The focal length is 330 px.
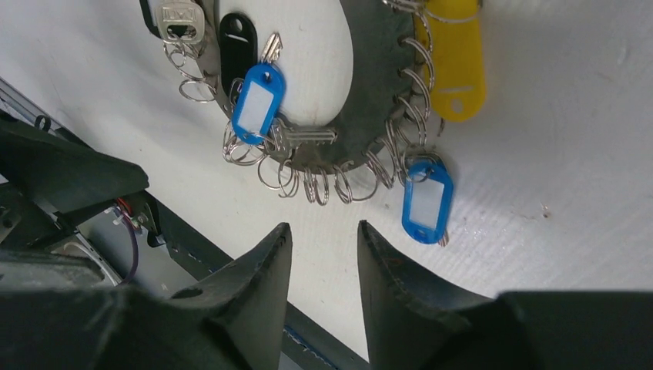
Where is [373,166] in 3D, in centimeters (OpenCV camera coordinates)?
(2.3, -1.1, 16.8)

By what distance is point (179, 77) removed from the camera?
0.228 meters

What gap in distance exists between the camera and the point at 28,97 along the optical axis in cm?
45.2

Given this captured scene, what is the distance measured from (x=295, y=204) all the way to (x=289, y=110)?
7.0 cm

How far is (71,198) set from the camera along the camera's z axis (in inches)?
8.31

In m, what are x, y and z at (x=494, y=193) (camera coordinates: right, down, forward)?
(0.071, 0.002, 0.140)

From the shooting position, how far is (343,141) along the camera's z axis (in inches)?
6.65

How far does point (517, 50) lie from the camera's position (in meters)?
0.110

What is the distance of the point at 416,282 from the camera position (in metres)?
0.080

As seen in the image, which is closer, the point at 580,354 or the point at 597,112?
the point at 580,354

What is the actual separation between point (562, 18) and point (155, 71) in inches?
9.60

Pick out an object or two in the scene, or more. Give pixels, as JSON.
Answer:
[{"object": "keyring", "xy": [368, 92]}]

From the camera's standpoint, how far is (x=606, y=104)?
4.07 inches

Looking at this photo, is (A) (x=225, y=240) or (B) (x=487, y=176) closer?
(B) (x=487, y=176)

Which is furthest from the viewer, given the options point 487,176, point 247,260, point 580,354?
point 487,176

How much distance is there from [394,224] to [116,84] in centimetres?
26.7

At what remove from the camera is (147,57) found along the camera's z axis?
23.8 centimetres

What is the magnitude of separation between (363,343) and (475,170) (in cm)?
19.5
